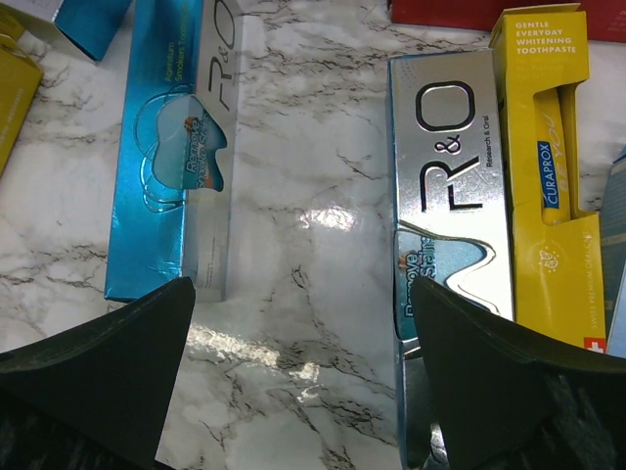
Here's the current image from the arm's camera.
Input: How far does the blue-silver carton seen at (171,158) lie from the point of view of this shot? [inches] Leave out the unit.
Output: 7.4
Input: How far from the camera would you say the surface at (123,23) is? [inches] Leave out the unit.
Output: 10.4
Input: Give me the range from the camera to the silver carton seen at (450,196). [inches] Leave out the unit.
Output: 6.6
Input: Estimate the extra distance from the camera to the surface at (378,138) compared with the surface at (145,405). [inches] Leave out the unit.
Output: 4.3
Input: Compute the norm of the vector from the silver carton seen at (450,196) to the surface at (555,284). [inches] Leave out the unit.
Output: 2.2
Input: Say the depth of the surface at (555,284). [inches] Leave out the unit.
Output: 6.2
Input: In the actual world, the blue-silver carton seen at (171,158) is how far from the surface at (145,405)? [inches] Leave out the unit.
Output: 4.7
